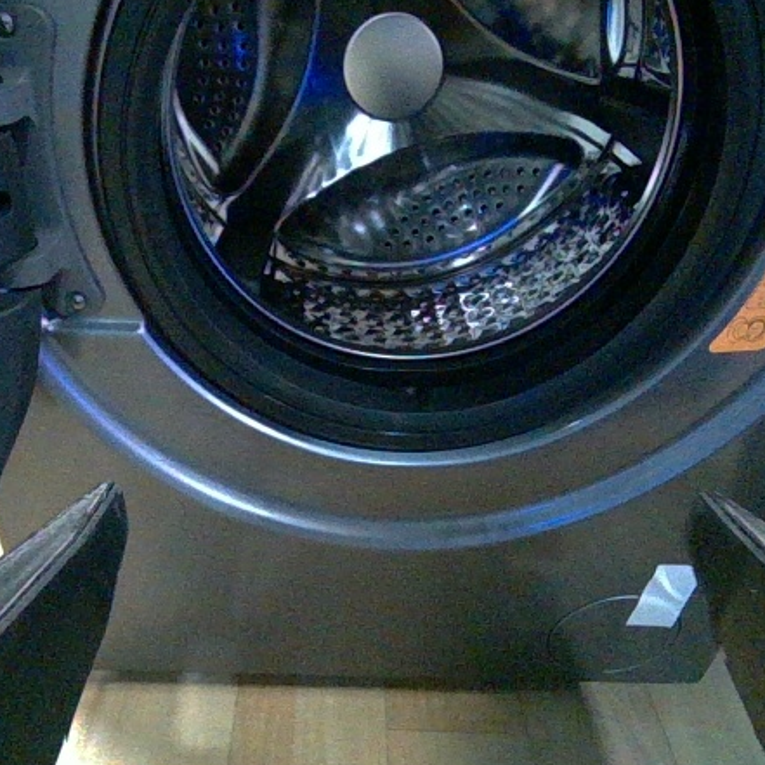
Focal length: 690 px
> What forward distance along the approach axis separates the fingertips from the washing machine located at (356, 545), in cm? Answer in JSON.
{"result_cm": 30.3}
